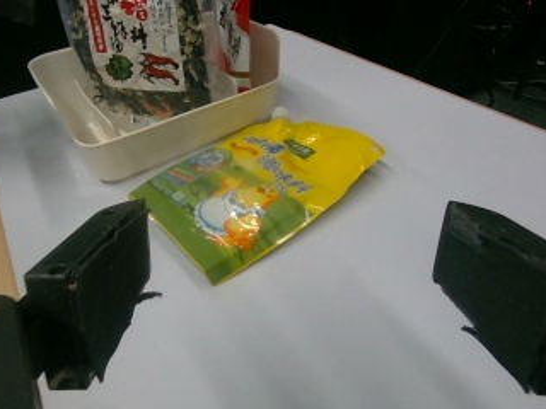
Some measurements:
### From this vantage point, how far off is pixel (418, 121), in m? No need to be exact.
0.42

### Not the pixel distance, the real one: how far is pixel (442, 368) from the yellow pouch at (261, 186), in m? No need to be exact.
0.18

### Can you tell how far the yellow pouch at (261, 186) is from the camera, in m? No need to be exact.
0.31

